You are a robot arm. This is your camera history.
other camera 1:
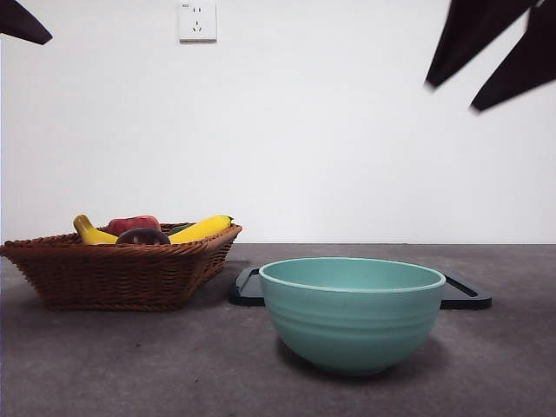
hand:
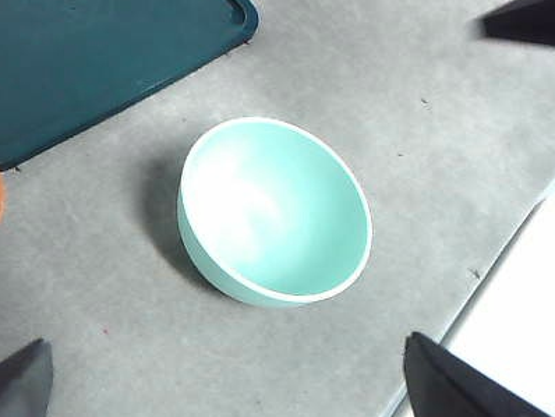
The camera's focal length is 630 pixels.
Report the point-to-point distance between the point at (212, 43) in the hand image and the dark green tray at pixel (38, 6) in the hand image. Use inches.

5.0 inches

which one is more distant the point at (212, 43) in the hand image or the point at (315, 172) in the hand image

the point at (212, 43) in the hand image

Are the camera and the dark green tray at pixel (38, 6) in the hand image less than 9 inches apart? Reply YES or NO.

NO

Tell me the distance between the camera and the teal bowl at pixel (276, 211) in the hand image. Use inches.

17.1 inches

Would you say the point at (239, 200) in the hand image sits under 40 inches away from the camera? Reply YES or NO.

YES

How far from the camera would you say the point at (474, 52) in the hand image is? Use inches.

24.9 inches

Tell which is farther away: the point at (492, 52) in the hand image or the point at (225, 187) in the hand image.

the point at (492, 52) in the hand image

